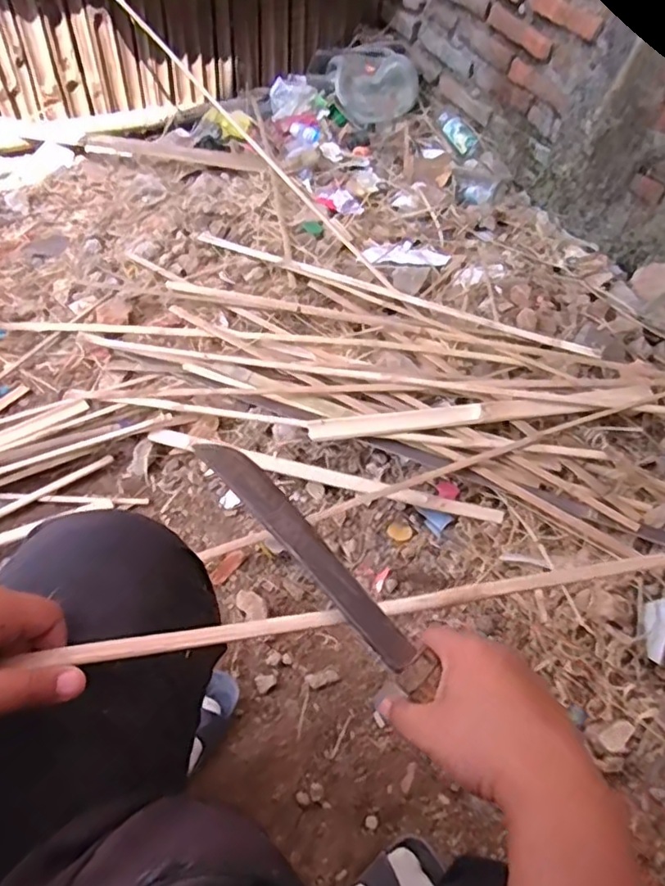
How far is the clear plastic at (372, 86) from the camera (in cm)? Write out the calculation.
Endpoints: (326, 74), (417, 74)
True size ≈ 24.2 cm
Size in pixels = 417 − 326 = 91 px
Focal length ≈ 610 px
Distance = focal length × true size / size in pixels = 610 × 24.2 / 91 = 162.2 cm
